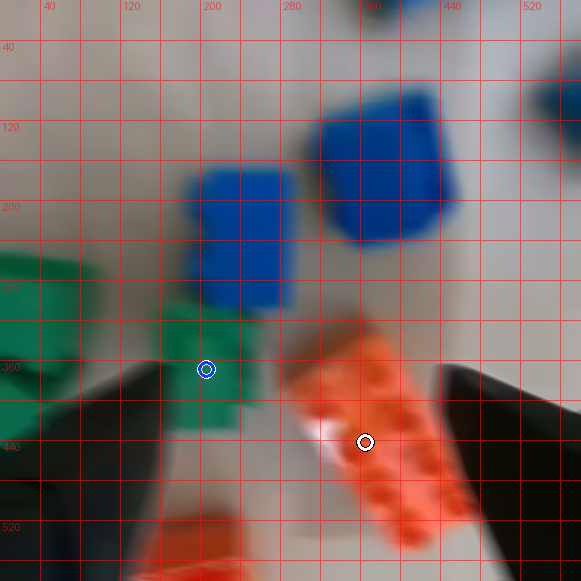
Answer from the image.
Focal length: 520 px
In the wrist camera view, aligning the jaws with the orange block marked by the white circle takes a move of 1.8 centimetres to the right and 3.6 centimetres down.
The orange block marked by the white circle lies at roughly 14.7 centimetres from the camera.
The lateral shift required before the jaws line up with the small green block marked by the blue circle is 2.5 centimetres to the left.
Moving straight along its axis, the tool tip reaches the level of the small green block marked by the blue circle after 2.1 centimetres.
